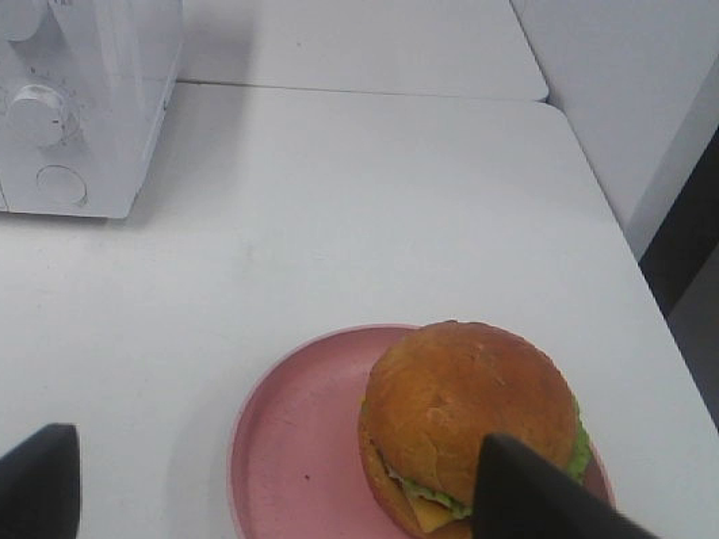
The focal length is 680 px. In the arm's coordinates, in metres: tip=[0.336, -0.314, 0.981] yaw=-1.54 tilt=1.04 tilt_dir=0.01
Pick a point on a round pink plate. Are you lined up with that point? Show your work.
Round pink plate: at (299, 520)
Going straight down, the gripper lands: below the picture
Gap right in the picture: about 0.023 m
Gap up in the picture: about 0.085 m
Picture right, in the arm's axes = (cos(yaw), sin(yaw)) = (cos(-1.54), sin(-1.54)) = (0.031, -1.000)
Picture up, in the arm's axes = (-sin(yaw), cos(yaw)) = (1.000, 0.031)
Move = gap right * picture right + gap up * picture up = 0.023 * (0.031, -1.000) + 0.085 * (1.000, 0.031) = (0.086, -0.020) m
Target = tip + move = (0.336, -0.314) + (0.086, -0.020) = (0.422, -0.334) m
Length of the move = sqrt(0.086^2 + (-0.020)^2) = 0.088 m
Lined up (within 0.02 m)? 0.088 >= 0.02, so no
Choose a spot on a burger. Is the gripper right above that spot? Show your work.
Burger: at (467, 428)
Going straight down, the gripper lands: below the picture
Gap right in the picture: about 0.090 m
Gap up in the picture: about 0.093 m
Picture right, in the arm's axes = (cos(yaw), sin(yaw)) = (cos(-1.54), sin(-1.54)) = (0.031, -1.000)
Picture up, in the arm's axes = (-sin(yaw), cos(yaw)) = (1.000, 0.031)
Move = gap right * picture right + gap up * picture up = 0.090 * (0.031, -1.000) + 0.093 * (1.000, 0.031) = (0.096, -0.087) m
Target = tip + move = (0.336, -0.314) + (0.096, -0.087) = (0.432, -0.401) m
Length of the move = sqrt(0.096^2 + (-0.087)^2) = 0.130 m
Lined up (within 0.02 m)? 0.130 >= 0.02, so no
